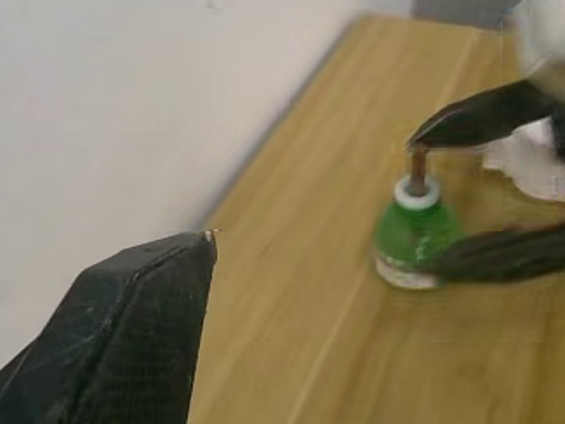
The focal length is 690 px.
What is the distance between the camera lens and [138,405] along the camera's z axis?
0.250 feet

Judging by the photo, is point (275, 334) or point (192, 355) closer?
point (192, 355)

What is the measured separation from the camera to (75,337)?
73 millimetres

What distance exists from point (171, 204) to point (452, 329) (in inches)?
7.00

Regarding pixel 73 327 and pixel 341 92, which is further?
pixel 341 92

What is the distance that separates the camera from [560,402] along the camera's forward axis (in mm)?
289

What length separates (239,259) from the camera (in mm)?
382

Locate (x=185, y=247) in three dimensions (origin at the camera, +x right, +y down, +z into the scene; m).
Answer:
(-0.013, 0.005, 0.094)

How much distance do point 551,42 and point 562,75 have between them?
0.013 meters

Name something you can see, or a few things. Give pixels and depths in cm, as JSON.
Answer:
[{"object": "bottle", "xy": [409, 245], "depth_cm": 33.0}]

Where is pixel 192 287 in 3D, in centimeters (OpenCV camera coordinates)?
(-1.2, 1.0, 9.5)

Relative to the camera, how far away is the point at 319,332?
33.9 centimetres

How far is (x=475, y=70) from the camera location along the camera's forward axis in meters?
0.478

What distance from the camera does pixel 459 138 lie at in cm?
31.5

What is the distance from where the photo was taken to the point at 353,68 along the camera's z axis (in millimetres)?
508

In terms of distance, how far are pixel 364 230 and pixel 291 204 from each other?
0.163 feet

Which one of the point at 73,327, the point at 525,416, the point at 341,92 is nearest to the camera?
the point at 73,327

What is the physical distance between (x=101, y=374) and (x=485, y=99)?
268 millimetres
